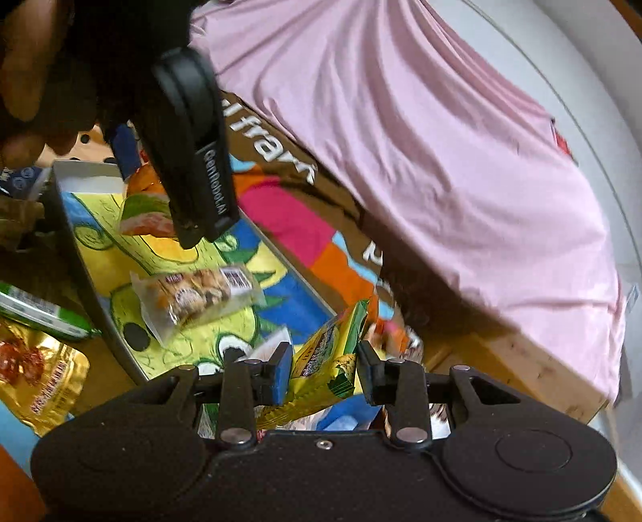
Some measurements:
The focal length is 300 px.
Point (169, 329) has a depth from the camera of 18.3 cm.
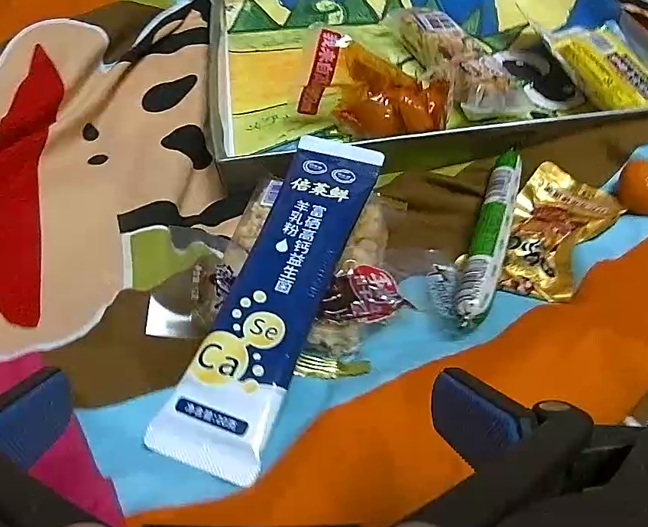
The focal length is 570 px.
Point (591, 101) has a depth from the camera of 37.7 cm.
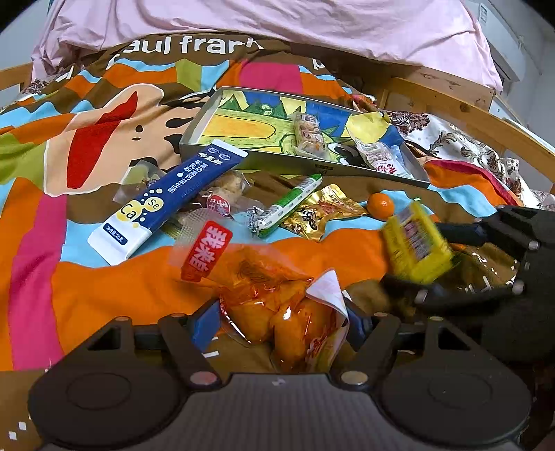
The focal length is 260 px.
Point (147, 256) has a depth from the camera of 15.6 cm.
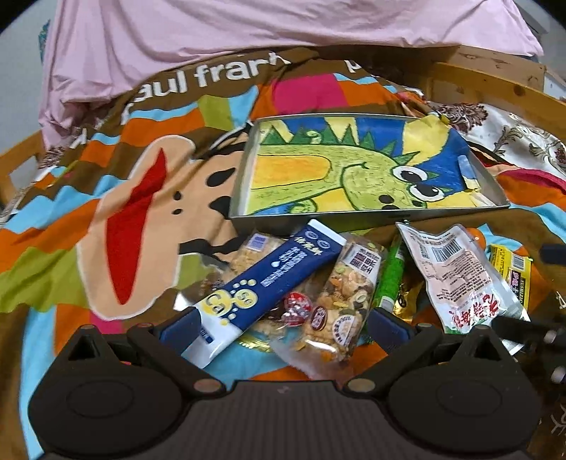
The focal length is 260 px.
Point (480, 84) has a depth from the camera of 39.5 cm.
